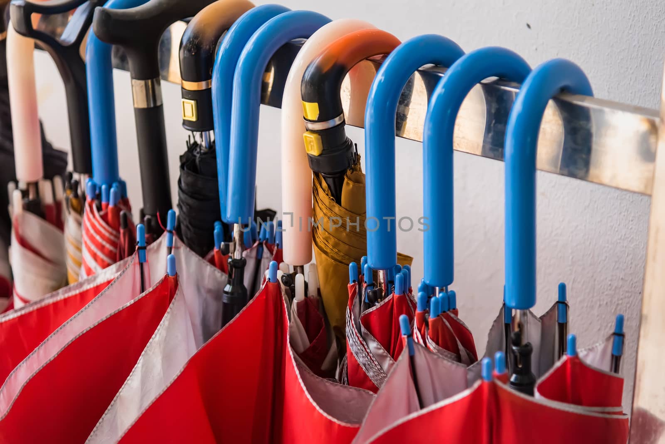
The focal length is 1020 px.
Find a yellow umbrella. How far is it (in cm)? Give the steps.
Location: (341, 240)
Opposite edges: (335, 335), (356, 154)
Apparent size = sqrt((356 - 335)^2 + (335 - 154)^2) = 182 px
True size ≈ 14.4 cm
Depth = focal length * true size / apparent size = 1020 * 14.4 / 182 = 80.7 cm
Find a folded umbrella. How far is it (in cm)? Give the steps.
Location: (526, 184)
Opposite edges: (513, 381), (547, 62)
Apparent size = sqrt((547 - 513)^2 + (381 - 62)^2) = 321 px
True size ≈ 20.7 cm
Depth = focal length * true size / apparent size = 1020 * 20.7 / 321 = 65.8 cm
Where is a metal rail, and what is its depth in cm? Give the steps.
Location: (485, 122)
Opposite edges: (118, 50), (652, 154)
Apparent size = sqrt((652 - 118)^2 + (154 - 50)^2) = 544 px
True size ≈ 36.2 cm
Depth = focal length * true size / apparent size = 1020 * 36.2 / 544 = 67.9 cm
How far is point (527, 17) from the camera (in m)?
0.99
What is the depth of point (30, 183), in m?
1.00
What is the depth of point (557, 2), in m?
0.96
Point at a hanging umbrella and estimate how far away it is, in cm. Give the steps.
Location: (386, 257)
Opposite edges: (365, 385), (407, 42)
Apparent size = sqrt((407 - 365)^2 + (385 - 42)^2) = 346 px
True size ≈ 25.0 cm
Depth = focal length * true size / apparent size = 1020 * 25.0 / 346 = 73.7 cm
